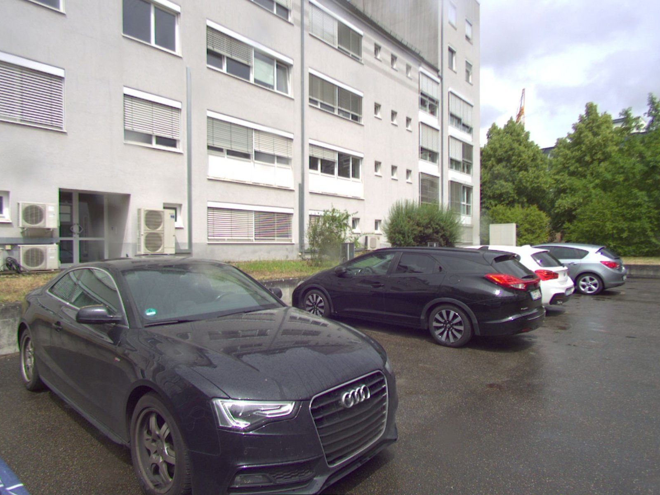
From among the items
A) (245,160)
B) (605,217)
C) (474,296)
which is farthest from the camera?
(605,217)

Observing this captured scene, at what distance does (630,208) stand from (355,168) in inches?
603

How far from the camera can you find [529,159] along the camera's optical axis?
39.9 m

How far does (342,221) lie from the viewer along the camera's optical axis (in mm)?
16692

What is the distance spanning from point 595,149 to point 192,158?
123 ft

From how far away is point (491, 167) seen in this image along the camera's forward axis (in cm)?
4139

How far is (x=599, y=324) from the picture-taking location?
12.2 metres

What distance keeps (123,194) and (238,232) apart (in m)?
4.43

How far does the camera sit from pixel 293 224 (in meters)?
17.3

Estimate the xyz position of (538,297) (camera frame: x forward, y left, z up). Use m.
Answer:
(5.98, -2.93, -0.68)

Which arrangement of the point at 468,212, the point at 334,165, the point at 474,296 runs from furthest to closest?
the point at 468,212
the point at 334,165
the point at 474,296

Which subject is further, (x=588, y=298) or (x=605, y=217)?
(x=605, y=217)

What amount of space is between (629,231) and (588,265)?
1356cm

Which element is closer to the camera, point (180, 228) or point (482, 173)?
point (180, 228)

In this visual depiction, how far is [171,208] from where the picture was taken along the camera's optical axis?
13027 mm

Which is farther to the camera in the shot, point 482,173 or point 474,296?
point 482,173

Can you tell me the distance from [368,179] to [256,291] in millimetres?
18153

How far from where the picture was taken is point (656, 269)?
1582 centimetres

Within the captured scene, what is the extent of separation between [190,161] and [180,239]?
2.51m

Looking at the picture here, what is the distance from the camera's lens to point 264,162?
1657cm

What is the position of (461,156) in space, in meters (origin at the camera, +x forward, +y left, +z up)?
(30.93, -9.66, 6.52)

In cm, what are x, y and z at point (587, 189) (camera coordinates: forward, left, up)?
(2531, -1522, 333)

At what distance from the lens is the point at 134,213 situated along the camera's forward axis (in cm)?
1194
